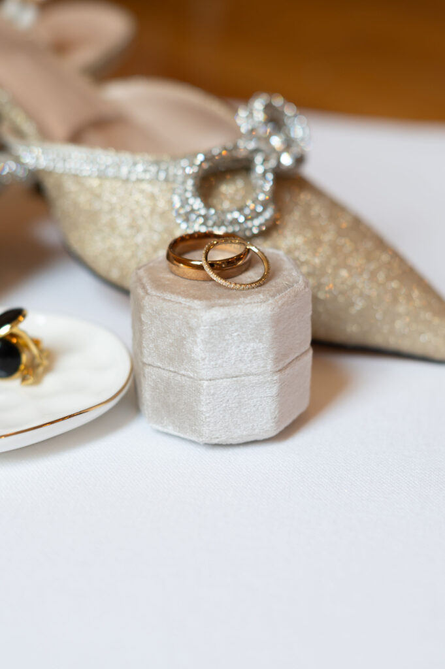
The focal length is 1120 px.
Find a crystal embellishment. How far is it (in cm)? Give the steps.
Position in the image: (253, 151)
Endpoints: (193, 230), (296, 108)
Span in the image = √((296 - 193)² + (230 - 108)²) = 160 px
Real span ≈ 5.1 cm
Depth = focal length × real span / span in the image = 1120 × 5.1 / 160 = 35.7 cm
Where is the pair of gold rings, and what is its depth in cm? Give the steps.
Position in the image: (216, 265)
Endpoints: (166, 251), (270, 269)
Span in the image = √((270 - 166)² + (269 - 251)²) = 106 px
Real span ≈ 2.7 cm
Depth = focal length × real span / span in the image = 1120 × 2.7 / 106 = 28.5 cm
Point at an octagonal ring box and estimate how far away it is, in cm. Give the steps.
Position in the image: (222, 353)
Endpoints: (134, 345), (310, 358)
Span in the image = √((310 - 134)² + (358 - 345)²) = 176 px
Real span ≈ 4.6 cm
Depth = focal length × real span / span in the image = 1120 × 4.6 / 176 = 29.3 cm
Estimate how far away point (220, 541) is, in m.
0.276
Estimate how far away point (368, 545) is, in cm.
27.6
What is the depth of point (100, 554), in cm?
27.2
